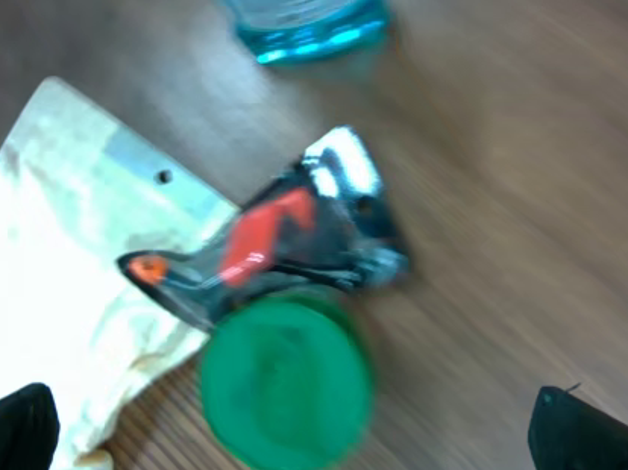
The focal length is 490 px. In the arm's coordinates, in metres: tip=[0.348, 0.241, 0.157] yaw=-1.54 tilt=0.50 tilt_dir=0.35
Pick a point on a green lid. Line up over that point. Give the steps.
Green lid: pixel (287, 376)
Where the gripper would land: (335, 334)
Gap right in the picture: about -0.018 m
Gap up in the picture: about -0.016 m
Picture right, in the arm's axes = (cos(yaw), sin(yaw)) = (cos(-1.54), sin(-1.54)) = (0.031, -1.000)
Picture up, in the arm's axes = (-sin(yaw), cos(yaw)) = (1.000, 0.031)
Move = gap right * picture right + gap up * picture up = -0.018 * (0.031, -1.000) + (-0.016) * (1.000, 0.031) = (-0.017, 0.018) m
Target = tip + move = (0.348, 0.241) + (-0.017, 0.018) = (0.331, 0.259) m
Distance to move = sqrt((-0.017)^2 + 0.018^2) = 0.025 m
Lined up already (within 0.02 m)? 0.025 >= 0.02, so no
